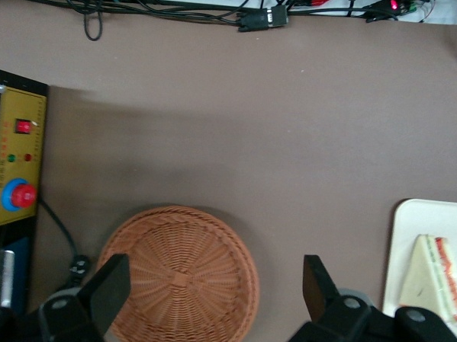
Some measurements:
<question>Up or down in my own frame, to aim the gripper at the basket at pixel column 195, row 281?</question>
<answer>The gripper should go down.</answer>
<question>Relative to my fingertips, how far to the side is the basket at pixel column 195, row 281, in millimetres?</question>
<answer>71 mm left, roughly.</answer>
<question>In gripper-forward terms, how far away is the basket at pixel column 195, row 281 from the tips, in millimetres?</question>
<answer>About 359 mm.</answer>
